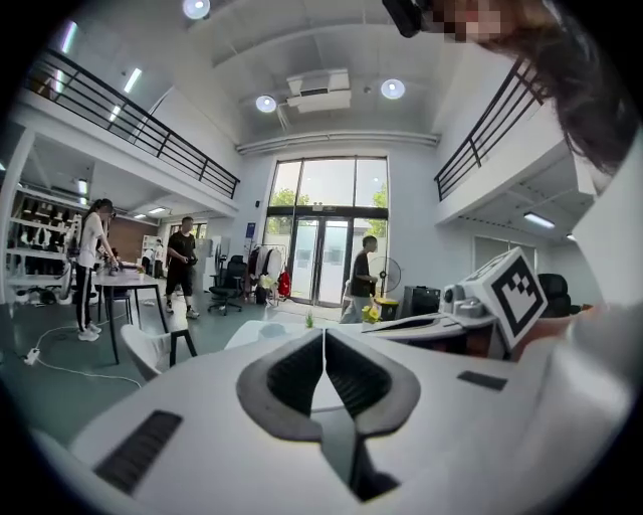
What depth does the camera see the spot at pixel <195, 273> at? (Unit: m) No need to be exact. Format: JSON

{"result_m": 3.7}

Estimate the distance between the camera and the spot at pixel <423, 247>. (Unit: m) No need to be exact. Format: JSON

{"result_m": 3.1}

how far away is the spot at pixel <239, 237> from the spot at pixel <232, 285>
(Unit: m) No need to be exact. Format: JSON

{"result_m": 1.8}

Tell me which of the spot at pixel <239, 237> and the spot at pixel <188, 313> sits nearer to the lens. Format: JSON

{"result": "spot at pixel <188, 313>"}

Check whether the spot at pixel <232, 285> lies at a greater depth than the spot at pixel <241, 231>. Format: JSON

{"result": false}

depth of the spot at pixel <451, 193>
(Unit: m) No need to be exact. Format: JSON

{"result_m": 2.4}

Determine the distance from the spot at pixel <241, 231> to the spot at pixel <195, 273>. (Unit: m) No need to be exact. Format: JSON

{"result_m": 1.9}

